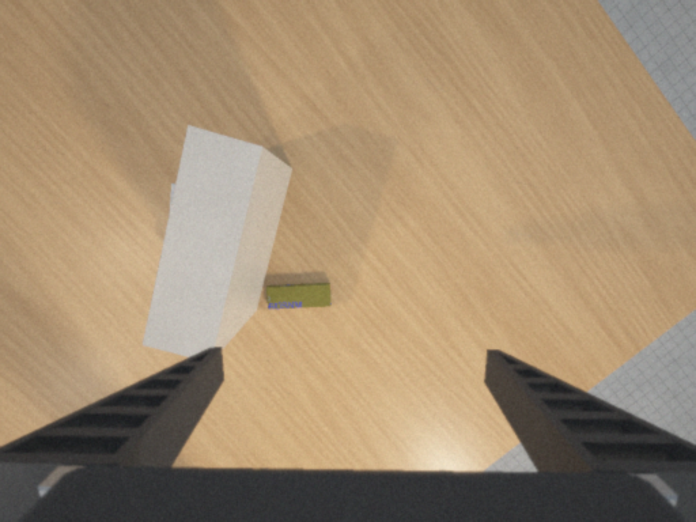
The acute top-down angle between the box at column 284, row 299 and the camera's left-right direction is 2°.
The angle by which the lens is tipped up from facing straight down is 8°.
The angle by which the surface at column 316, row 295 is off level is 0°.
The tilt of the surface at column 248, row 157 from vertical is 90°.
